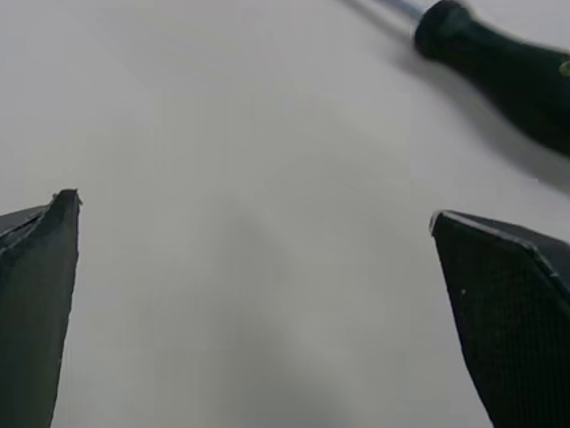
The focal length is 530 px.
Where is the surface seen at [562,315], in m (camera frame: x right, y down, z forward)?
(0.034, 0.012, 0.066)

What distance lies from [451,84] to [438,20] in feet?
0.08

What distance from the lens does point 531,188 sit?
6.63 inches

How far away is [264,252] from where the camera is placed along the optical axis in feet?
0.50

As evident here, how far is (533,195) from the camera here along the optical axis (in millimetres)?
167

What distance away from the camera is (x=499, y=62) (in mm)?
185

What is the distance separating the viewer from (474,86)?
0.626ft

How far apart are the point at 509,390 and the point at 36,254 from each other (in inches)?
2.74

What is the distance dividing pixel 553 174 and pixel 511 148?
0.049ft

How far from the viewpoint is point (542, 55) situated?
0.592 feet

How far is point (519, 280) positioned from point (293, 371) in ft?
0.22

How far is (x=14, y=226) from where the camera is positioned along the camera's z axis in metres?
0.07

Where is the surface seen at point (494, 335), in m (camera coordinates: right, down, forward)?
(0.031, 0.018, 0.079)

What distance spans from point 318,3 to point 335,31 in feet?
0.06

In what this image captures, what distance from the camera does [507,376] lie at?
75 mm

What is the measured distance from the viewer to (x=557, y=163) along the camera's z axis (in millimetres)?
172

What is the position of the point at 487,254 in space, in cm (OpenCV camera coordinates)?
(3.1, 0.6, 8.3)
